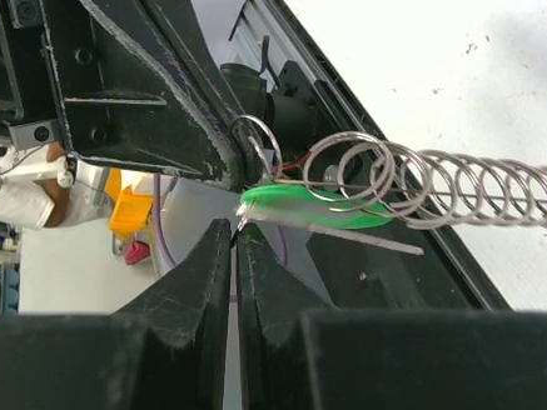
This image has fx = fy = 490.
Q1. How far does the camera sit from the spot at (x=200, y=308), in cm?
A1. 8.0 centimeters.

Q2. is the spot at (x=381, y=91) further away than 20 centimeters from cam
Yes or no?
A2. Yes.

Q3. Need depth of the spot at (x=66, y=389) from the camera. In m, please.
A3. 0.030 meters.

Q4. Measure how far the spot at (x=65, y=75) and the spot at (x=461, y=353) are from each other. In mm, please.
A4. 169 millimeters.

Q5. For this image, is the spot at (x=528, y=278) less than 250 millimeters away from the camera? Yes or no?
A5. No.

